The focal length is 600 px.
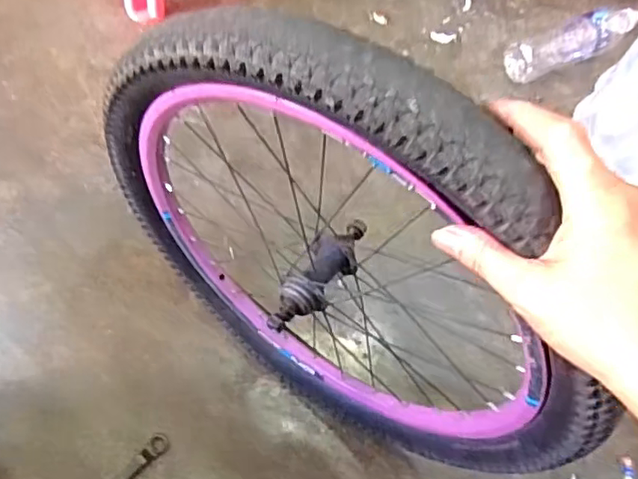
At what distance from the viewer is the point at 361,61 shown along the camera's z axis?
0.343 meters

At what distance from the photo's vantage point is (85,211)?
813mm

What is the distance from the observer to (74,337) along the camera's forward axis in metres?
0.742

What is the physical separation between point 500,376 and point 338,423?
11.25 inches

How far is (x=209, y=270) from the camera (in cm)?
70.7

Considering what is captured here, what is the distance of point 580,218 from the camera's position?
327 millimetres

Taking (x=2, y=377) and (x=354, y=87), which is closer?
(x=354, y=87)

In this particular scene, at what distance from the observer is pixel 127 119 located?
525 millimetres

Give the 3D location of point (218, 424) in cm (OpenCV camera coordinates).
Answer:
(-12.8, 23.4, 72.7)

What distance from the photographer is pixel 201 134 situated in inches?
35.63

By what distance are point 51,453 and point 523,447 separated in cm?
52.7

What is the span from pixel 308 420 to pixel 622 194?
524 millimetres

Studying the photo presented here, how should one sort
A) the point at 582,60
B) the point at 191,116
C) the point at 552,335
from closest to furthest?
the point at 552,335
the point at 191,116
the point at 582,60

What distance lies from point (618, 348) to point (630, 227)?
0.058 metres

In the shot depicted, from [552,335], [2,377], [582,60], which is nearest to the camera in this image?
[552,335]

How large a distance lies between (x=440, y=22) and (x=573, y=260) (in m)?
0.785

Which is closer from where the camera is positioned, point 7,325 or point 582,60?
point 7,325

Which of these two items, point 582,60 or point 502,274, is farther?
point 582,60

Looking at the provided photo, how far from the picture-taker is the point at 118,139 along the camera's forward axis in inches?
21.95

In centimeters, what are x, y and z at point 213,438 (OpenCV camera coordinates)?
(-13.2, 25.0, 71.9)

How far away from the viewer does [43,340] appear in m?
0.735

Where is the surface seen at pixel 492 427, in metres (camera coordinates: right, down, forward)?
(0.148, 0.167, 0.546)

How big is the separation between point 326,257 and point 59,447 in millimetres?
420
